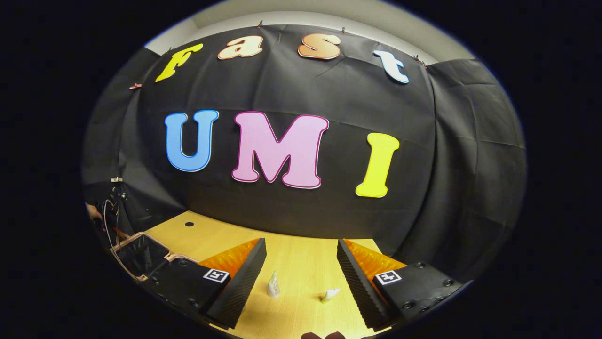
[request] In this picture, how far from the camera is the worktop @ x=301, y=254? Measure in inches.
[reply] 21.5 inches.
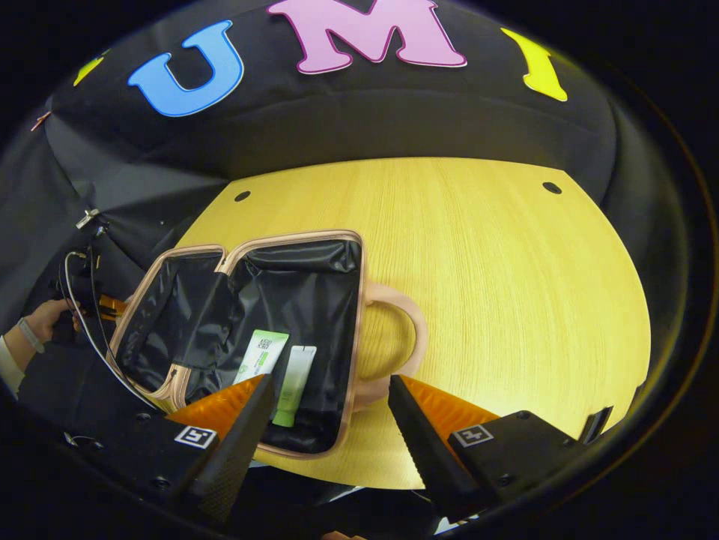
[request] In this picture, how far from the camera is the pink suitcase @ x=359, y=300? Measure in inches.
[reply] 9.7 inches.
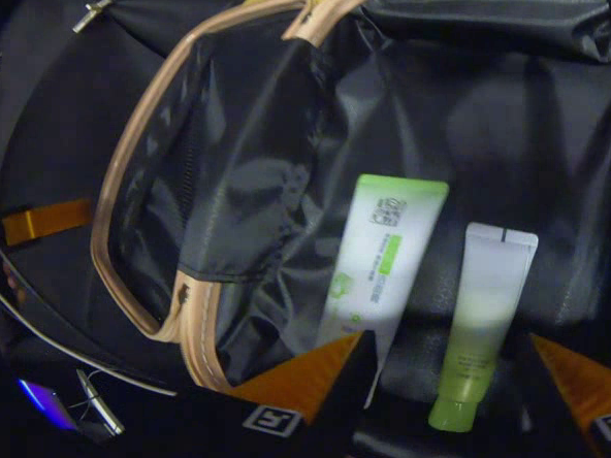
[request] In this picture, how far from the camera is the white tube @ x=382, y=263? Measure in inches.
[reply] 6.8 inches.
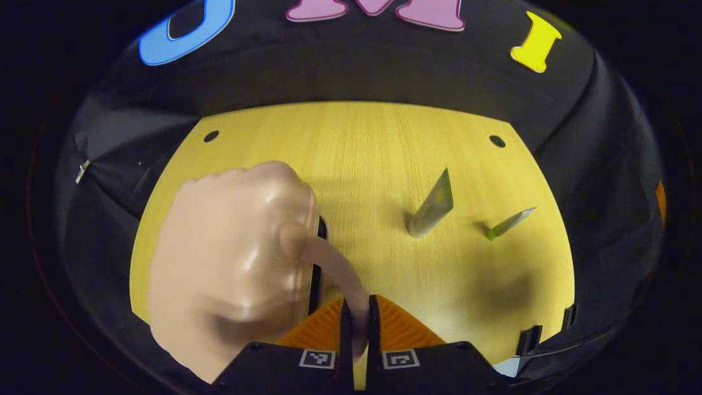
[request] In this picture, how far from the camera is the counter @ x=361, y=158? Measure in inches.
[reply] 16.2 inches.
